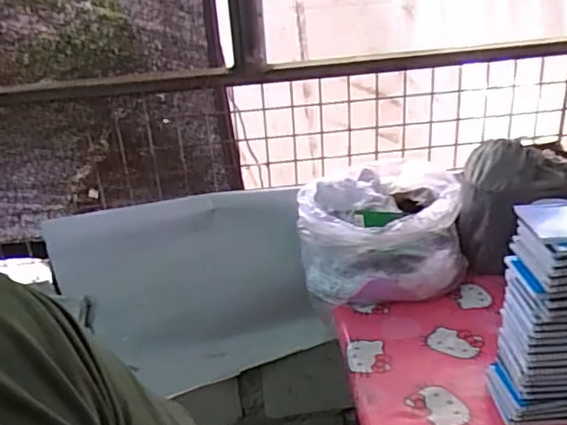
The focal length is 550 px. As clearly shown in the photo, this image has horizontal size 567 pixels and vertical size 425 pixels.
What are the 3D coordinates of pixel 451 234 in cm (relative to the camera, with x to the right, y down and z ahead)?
(29.5, 3.9, 96.8)

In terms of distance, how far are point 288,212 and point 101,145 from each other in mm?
376

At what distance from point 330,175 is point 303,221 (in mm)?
171

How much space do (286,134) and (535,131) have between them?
51.5 cm

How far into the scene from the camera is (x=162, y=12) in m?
1.092

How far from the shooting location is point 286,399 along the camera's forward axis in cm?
127.2

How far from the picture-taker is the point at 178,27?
1109mm

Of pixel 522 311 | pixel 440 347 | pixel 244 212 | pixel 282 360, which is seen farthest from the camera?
pixel 282 360

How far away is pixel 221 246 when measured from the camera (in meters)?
1.104

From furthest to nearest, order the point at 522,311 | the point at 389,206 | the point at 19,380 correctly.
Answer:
1. the point at 389,206
2. the point at 522,311
3. the point at 19,380

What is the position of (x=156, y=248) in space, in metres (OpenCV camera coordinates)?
(-0.254, 0.072, 1.103)

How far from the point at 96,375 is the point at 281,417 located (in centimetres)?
110.3

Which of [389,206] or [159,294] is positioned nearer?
[389,206]

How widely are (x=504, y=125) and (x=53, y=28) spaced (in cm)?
88.4

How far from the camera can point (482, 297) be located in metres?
1.001

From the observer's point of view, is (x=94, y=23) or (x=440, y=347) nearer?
(x=440, y=347)

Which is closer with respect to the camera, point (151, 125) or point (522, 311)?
point (522, 311)

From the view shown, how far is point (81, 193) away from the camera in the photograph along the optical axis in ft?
3.468

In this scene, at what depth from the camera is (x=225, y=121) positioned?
108.0cm

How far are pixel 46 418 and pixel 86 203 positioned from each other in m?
0.883

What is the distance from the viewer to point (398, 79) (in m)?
1.621

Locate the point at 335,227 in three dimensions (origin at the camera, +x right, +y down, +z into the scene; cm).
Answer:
(8.7, 2.5, 91.9)

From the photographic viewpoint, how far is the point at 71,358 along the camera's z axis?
0.853 ft
